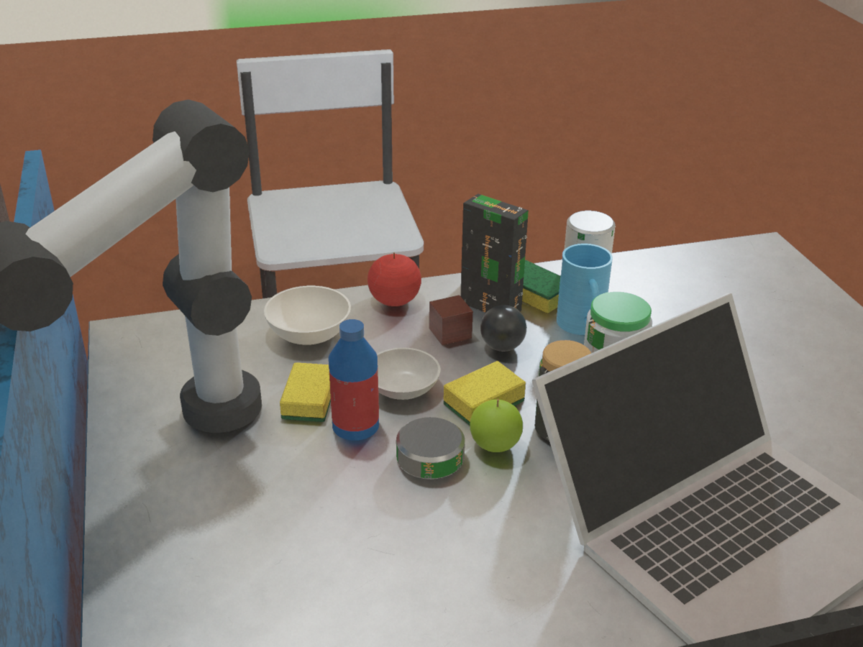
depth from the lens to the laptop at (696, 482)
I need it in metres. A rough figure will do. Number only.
1.2
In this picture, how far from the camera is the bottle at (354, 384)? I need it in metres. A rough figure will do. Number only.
1.2
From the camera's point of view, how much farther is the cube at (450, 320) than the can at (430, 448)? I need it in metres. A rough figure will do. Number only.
0.2
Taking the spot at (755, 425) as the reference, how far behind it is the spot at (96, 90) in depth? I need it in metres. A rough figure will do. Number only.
3.6
